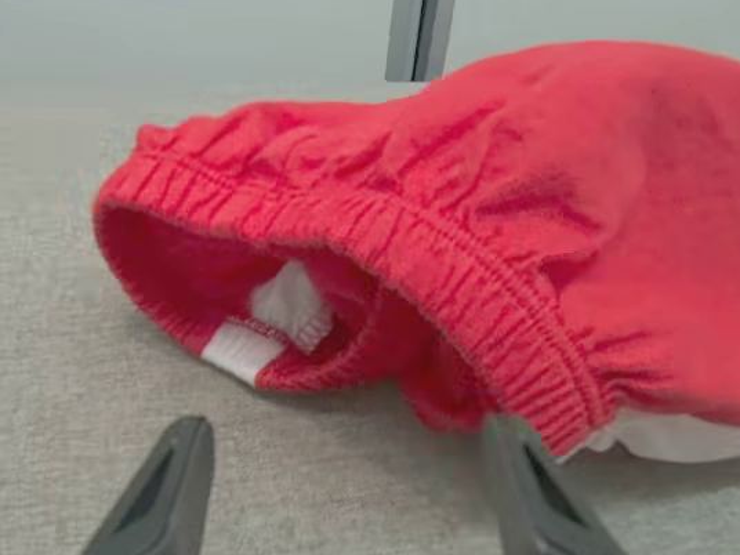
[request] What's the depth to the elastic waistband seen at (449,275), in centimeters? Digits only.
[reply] 12.9
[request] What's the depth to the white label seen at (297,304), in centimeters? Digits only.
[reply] 18.4
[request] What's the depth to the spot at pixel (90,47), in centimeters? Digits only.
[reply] 59.5
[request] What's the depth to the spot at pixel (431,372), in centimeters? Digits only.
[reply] 16.9
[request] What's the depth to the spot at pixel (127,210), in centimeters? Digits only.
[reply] 17.1
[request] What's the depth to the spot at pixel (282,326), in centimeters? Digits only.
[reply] 18.8
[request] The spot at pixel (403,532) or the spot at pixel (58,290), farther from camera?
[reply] spot at pixel (58,290)
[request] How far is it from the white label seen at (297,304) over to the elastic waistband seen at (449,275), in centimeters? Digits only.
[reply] 6.5
